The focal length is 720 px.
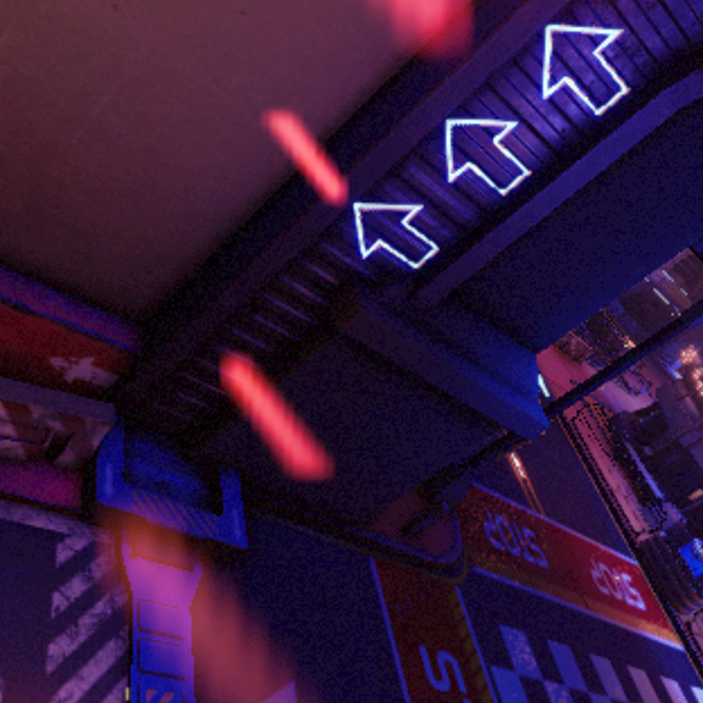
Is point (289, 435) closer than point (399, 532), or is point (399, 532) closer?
point (289, 435)

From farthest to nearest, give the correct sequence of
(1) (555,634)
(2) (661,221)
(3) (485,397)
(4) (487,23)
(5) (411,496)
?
(1) (555,634) > (5) (411,496) > (3) (485,397) > (2) (661,221) > (4) (487,23)

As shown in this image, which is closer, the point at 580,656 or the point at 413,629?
the point at 413,629

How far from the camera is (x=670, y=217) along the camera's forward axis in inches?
394

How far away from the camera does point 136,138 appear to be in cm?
776

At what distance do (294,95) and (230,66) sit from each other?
2.69 ft

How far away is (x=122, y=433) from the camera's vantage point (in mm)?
9922

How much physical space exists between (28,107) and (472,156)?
502 cm

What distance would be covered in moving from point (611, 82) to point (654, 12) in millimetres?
837

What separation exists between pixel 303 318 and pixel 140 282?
2230mm

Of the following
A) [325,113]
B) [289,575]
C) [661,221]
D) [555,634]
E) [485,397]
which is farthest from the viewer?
[555,634]

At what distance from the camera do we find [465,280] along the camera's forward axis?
962 cm

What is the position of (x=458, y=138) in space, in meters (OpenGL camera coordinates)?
(1.21, 2.50, -8.21)

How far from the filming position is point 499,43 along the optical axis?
720 centimetres

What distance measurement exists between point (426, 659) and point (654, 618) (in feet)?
40.5

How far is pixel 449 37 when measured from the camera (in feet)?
24.8

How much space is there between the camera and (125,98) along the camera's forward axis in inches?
290

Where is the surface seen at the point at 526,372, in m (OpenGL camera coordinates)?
(2.63, -0.25, -11.49)

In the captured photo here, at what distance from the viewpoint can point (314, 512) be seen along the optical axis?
12688 millimetres

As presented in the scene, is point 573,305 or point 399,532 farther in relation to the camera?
point 399,532

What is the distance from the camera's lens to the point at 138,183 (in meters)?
8.22

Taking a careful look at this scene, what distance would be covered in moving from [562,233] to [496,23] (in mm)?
3448

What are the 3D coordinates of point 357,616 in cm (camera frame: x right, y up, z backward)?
(2, -417, -1227)
